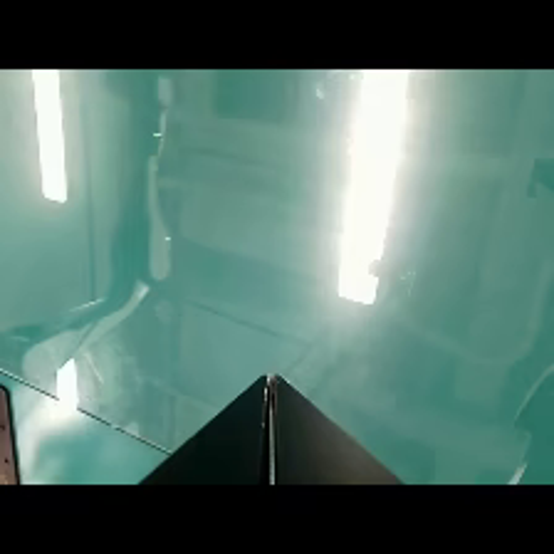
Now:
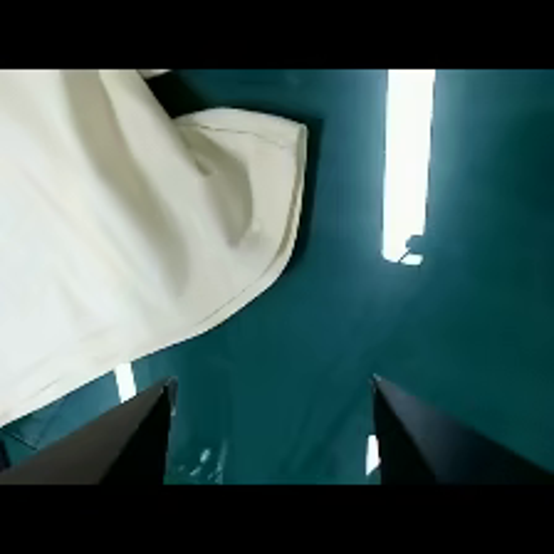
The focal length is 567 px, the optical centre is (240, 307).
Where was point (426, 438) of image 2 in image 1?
on the gripper
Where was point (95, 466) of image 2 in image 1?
on the gripper
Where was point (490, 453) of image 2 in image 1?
on the gripper
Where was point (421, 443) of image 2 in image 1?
on the gripper
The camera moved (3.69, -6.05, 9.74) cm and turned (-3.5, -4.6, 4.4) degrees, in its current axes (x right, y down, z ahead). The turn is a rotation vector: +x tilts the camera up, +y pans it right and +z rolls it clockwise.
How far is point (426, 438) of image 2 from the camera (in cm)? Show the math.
Same point in image 1: it moves with the camera, so can't triangulate
Estimated depth ~ 13.4 cm
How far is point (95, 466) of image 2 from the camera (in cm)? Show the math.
Same point in image 1: it moves with the camera, so can't triangulate
Estimated depth ~ 10.9 cm
